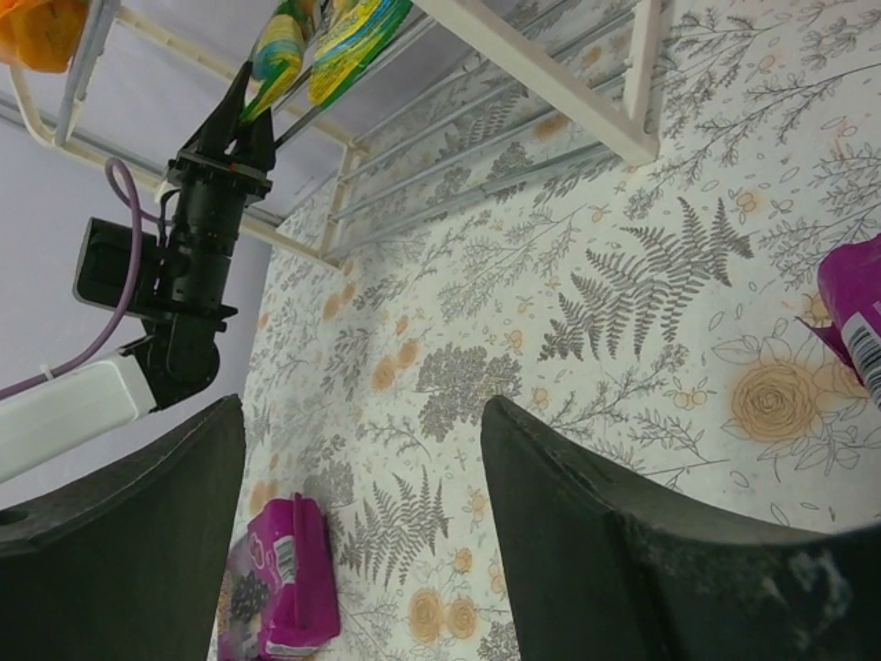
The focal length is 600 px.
Q: Splitting the image down the middle and listing items per half, on which half's list, right or left, does the orange bag @ (21, 44) not appear?
A: Right
Q: A hand reaching in from which edge of the photo is more likely to knock the purple grape candy bag @ (880, 276), right or left?
A: Right
Q: In standard image coordinates, is the x value of the purple grape candy bag @ (880, 276) less than half the image width?
A: No
